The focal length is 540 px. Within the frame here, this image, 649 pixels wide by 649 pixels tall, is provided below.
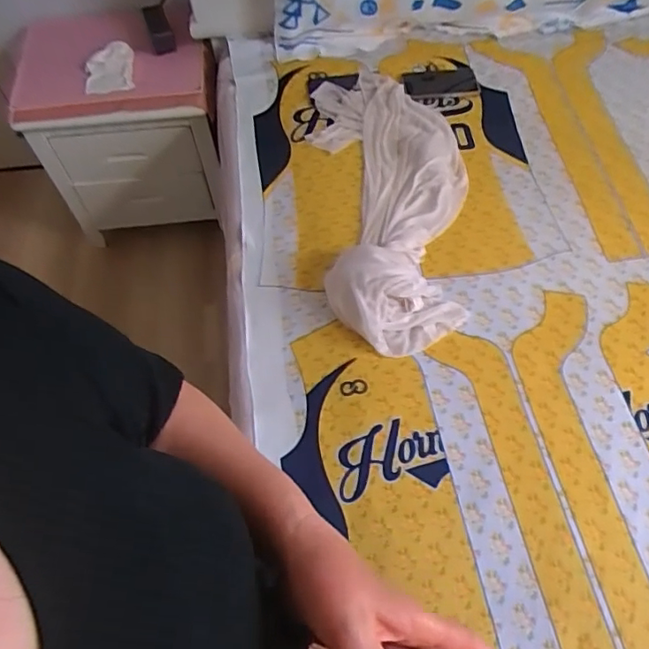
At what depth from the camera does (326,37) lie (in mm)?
1278

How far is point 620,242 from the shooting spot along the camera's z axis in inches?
39.40

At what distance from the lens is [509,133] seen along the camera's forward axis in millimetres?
1131

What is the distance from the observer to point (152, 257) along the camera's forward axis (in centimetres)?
177.1

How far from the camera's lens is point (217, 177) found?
1.486 metres

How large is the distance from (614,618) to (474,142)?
0.859m

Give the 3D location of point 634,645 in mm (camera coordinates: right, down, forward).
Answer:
(382, 395, 667)

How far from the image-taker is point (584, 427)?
81.0 cm

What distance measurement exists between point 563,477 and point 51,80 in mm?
1556

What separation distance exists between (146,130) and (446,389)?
3.338 feet

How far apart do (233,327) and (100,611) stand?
667mm

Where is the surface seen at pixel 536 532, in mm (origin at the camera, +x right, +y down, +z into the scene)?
(288, 283, 736)

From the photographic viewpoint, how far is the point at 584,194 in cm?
103.7

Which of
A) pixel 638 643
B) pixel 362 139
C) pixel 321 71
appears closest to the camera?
pixel 638 643

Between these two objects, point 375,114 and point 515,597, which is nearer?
point 515,597

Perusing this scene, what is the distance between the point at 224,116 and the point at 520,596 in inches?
43.36

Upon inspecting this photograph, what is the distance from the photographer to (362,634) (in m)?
0.260

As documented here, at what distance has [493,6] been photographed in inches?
48.81

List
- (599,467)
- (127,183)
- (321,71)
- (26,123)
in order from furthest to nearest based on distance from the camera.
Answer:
(127,183)
(26,123)
(321,71)
(599,467)

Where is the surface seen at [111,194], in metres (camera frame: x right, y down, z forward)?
(-0.616, -0.378, 1.568)

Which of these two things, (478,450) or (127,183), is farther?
(127,183)

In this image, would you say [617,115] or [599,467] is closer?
[599,467]

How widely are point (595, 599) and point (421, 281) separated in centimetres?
51.0
